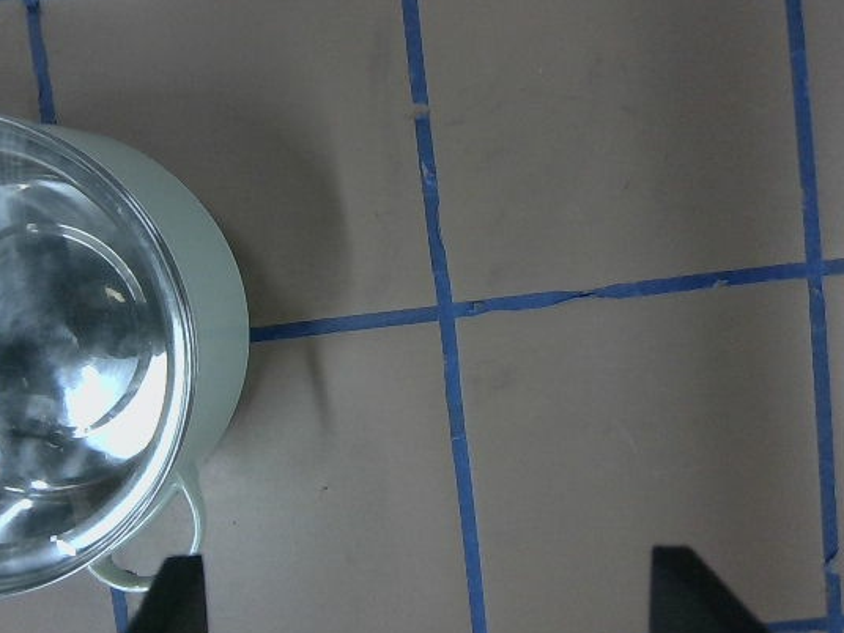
In this image, how far are the gripper's fingertips from the lidded pot at 214,318 (cm)? Answer in JSON.
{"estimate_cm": 26.1}
